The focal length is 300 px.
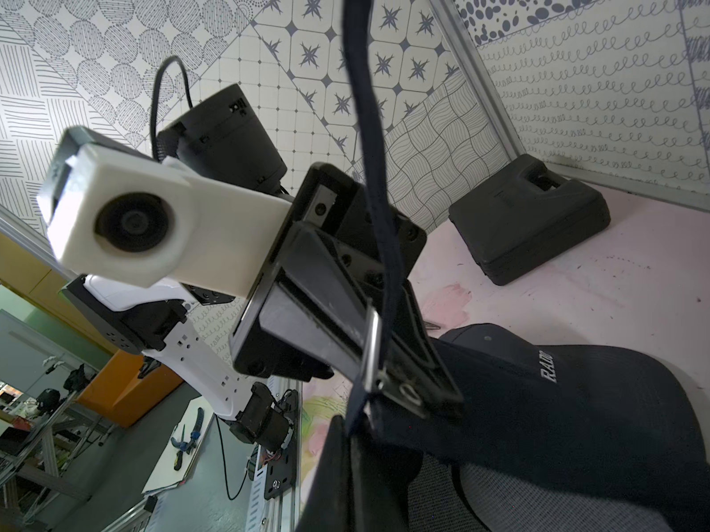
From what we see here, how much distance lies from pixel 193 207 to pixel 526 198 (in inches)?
22.06

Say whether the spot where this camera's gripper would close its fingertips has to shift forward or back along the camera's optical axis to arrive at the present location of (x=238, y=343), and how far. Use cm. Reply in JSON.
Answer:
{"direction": "forward", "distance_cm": 4.2}

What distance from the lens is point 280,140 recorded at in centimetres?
67.8

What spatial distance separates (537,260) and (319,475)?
20.40 inches

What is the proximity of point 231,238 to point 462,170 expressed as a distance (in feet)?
2.48

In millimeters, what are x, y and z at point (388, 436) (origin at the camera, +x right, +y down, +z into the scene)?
(8, 39, 75)

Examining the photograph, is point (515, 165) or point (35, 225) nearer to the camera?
point (515, 165)

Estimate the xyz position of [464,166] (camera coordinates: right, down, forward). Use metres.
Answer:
(0.279, -0.239, 0.772)

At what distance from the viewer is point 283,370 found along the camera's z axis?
0.15m

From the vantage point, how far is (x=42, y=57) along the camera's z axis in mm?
548

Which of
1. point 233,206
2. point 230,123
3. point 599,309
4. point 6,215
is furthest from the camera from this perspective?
point 6,215

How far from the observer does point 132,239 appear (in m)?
0.10

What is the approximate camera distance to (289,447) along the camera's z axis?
590 millimetres

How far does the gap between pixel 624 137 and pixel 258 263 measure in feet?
1.97

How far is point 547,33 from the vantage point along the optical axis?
0.47 meters

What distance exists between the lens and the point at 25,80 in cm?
55.8

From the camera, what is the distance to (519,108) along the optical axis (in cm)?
65.4

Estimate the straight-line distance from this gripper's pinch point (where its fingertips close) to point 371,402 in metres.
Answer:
0.02

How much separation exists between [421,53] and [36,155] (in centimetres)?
86.2

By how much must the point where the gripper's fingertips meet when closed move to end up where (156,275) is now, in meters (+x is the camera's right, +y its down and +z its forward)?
(-0.070, -0.046, 0.011)

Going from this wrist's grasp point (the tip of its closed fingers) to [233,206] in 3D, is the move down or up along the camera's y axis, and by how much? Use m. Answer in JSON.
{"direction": "up", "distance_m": 0.073}

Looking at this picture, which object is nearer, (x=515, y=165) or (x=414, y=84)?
(x=515, y=165)

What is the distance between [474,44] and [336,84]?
0.994 ft

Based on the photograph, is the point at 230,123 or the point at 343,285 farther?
the point at 230,123

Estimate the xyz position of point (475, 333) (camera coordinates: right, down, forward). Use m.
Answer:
(0.143, 0.074, 0.362)

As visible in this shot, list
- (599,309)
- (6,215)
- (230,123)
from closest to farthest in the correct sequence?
(230,123)
(599,309)
(6,215)

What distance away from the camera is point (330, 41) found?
0.62 metres
